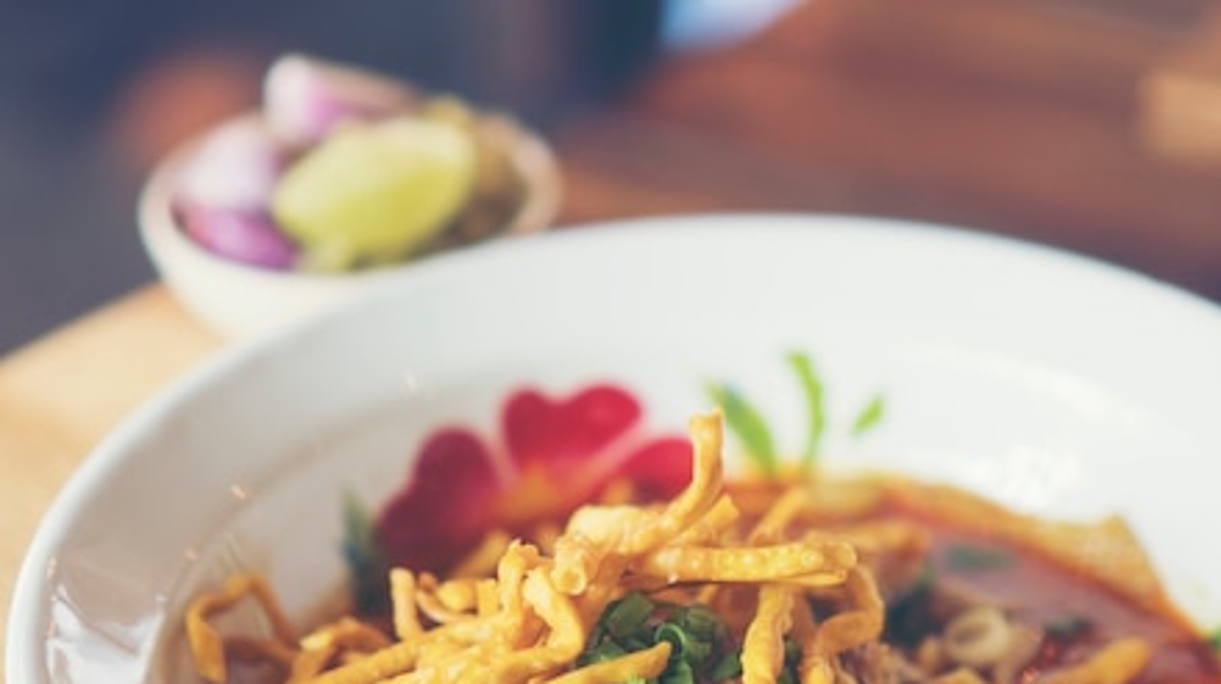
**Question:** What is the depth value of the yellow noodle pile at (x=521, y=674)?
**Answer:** Approximately 32.9 cm.

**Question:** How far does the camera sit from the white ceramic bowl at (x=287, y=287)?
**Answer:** It's about 44.7 cm away.

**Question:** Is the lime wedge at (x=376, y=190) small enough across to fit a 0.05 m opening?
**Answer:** Yes.

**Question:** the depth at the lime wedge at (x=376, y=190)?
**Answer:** About 46.0 cm.

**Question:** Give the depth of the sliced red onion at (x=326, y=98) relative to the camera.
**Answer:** Roughly 48.6 cm.

